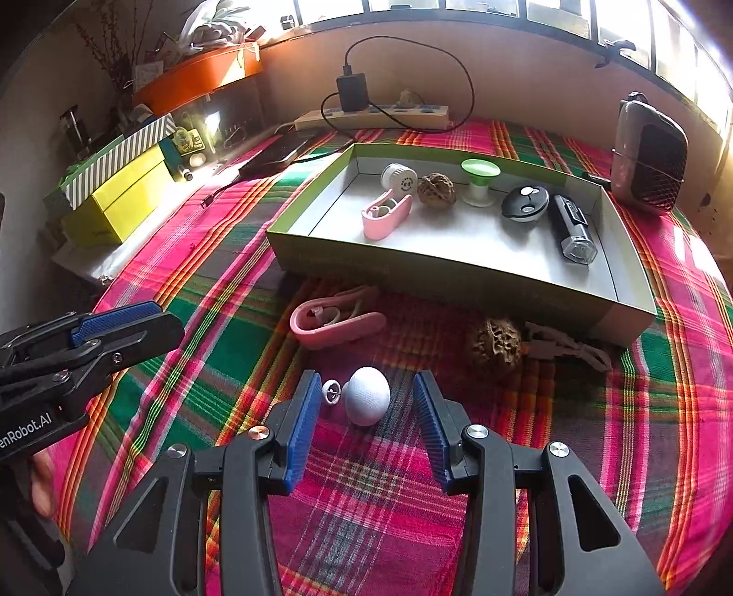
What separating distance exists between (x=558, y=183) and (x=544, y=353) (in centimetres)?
16.5

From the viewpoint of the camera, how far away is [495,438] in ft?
0.236

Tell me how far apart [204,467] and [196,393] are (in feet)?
0.312

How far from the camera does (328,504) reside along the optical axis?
3.95 inches

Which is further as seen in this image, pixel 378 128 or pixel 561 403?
pixel 378 128

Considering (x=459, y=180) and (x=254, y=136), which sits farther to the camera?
(x=254, y=136)

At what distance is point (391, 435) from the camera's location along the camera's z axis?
0.118m

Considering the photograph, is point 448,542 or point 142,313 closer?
point 448,542

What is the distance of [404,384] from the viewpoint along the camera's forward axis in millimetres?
132

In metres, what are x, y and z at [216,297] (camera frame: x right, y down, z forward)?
(-0.109, -0.007, 0.187)

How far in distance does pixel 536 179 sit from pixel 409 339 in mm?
185

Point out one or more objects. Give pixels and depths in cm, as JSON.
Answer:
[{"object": "pink clip", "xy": [337, 319], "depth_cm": 14.3}, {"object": "plaid cloth", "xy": [376, 495], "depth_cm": 10.1}, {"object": "brown nut", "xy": [496, 342], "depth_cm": 11.4}, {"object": "green box", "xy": [435, 275], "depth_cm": 13.9}, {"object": "small white ball", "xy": [368, 395], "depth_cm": 11.0}]

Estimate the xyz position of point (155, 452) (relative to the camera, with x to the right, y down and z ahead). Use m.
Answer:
(-0.125, 0.086, 0.118)

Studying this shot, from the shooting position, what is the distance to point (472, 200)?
8.24 inches

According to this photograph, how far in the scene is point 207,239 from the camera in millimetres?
240

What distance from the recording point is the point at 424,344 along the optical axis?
0.143 meters

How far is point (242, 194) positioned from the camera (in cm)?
28.4

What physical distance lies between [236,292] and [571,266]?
0.787 ft
